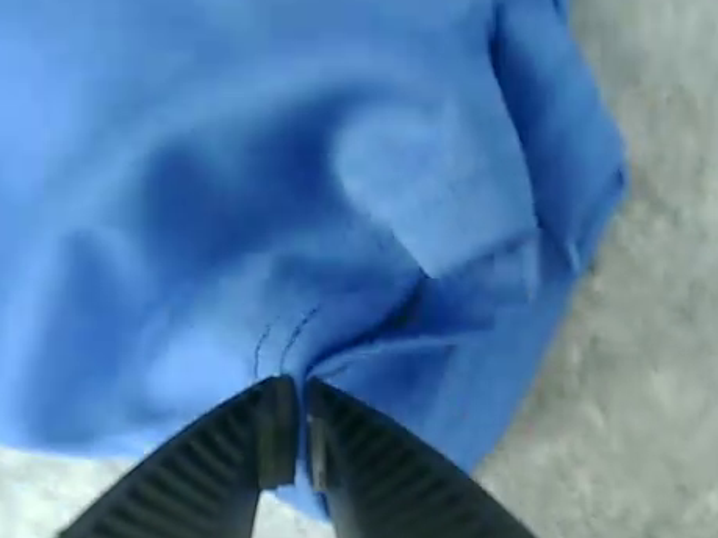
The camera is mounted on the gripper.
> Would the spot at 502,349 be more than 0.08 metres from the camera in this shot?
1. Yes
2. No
1. Yes
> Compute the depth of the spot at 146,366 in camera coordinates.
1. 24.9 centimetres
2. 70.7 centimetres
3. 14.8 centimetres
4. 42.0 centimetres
3. 14.8 centimetres
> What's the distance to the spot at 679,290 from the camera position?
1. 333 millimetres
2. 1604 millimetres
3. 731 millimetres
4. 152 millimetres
4. 152 millimetres
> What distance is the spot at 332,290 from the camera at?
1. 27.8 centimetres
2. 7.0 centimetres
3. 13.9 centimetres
3. 13.9 centimetres
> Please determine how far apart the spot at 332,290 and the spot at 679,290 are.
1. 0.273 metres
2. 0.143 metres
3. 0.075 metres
3. 0.075 metres
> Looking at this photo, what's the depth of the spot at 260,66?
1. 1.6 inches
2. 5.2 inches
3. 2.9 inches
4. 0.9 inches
2. 5.2 inches
